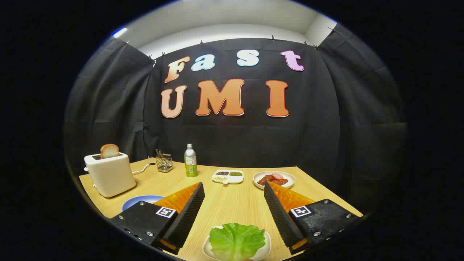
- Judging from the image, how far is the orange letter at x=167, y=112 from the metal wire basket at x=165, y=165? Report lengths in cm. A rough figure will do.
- About 62cm.
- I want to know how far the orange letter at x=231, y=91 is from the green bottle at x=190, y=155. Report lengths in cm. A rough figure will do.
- About 58cm.
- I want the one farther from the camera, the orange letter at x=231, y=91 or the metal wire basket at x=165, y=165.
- The orange letter.
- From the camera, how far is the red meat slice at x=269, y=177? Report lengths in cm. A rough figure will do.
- About 53cm.
